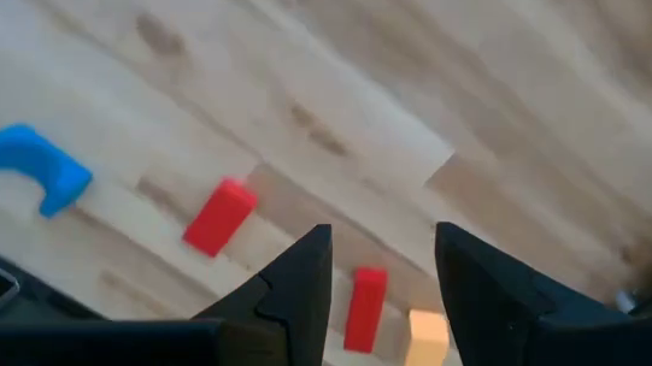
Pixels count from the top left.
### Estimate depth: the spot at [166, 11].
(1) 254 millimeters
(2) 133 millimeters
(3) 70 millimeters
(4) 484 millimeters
(1) 254 millimeters

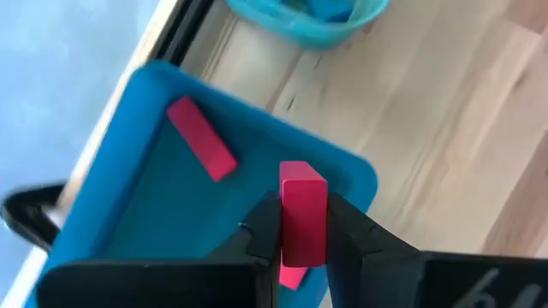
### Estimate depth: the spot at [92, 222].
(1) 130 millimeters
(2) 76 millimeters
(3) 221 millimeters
(3) 221 millimeters

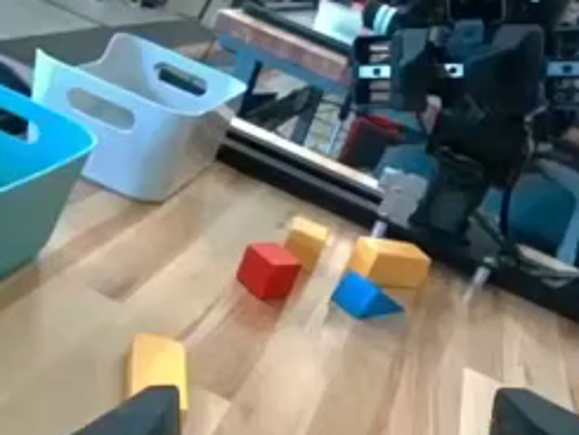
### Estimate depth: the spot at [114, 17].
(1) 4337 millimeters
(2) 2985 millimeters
(1) 4337 millimeters

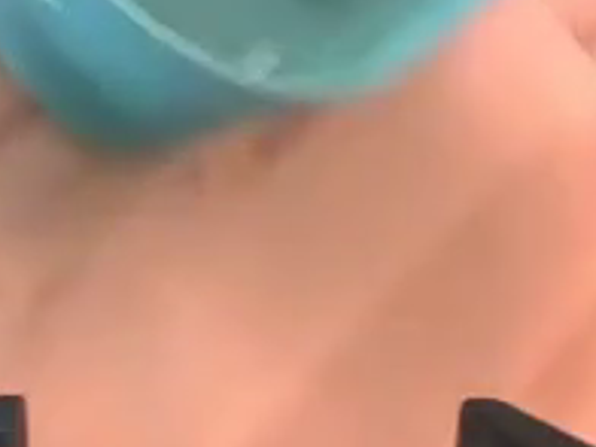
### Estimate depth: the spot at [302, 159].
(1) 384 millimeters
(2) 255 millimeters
(2) 255 millimeters

